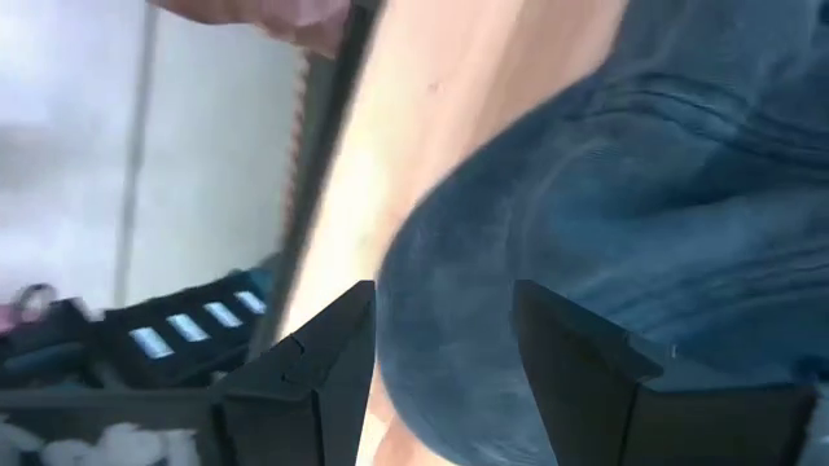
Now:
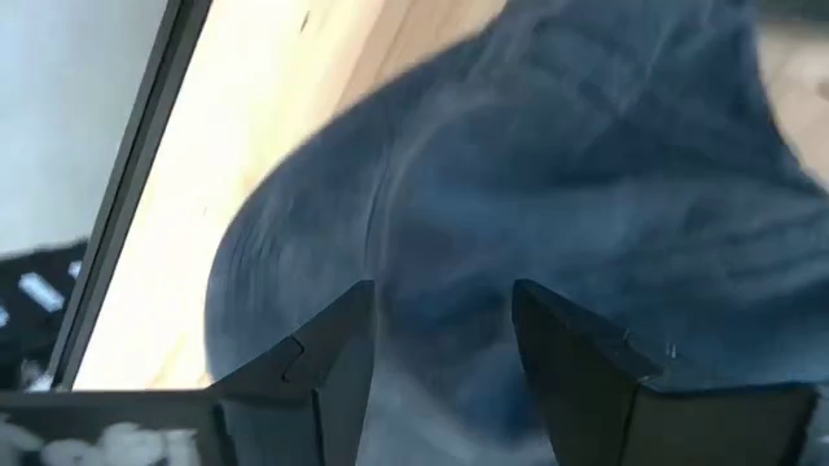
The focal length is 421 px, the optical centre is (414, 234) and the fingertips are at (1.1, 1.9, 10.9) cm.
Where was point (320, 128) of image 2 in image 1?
[453, 170]
